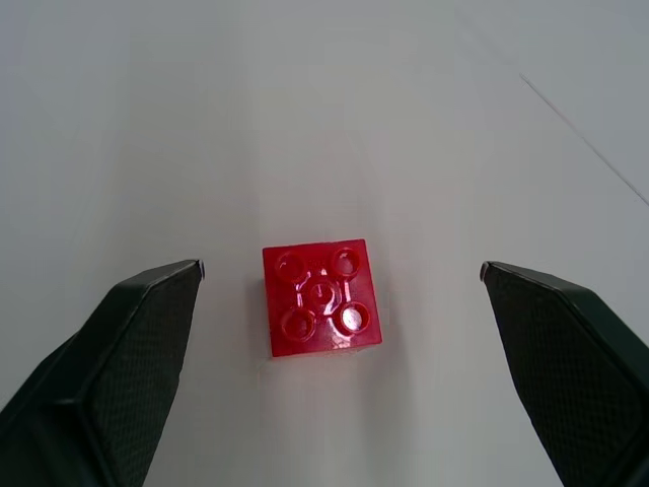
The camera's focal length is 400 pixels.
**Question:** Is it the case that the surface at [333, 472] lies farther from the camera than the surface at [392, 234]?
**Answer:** nope

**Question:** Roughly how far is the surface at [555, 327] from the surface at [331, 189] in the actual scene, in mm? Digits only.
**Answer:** 96

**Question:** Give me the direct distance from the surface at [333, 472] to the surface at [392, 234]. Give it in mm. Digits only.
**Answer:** 79

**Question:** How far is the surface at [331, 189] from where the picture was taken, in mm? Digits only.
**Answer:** 152

